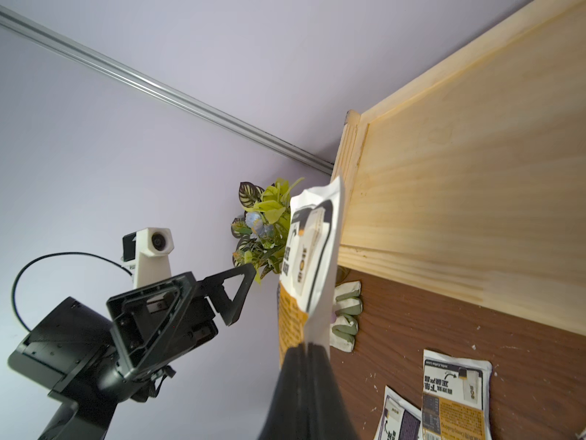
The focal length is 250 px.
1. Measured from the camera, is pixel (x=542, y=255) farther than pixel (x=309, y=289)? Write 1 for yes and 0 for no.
1
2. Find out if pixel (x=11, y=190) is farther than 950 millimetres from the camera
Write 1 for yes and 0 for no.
0
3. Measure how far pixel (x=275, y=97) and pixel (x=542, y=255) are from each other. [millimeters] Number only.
572
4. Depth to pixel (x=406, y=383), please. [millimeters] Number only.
390
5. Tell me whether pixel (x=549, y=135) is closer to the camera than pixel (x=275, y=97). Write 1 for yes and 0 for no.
1
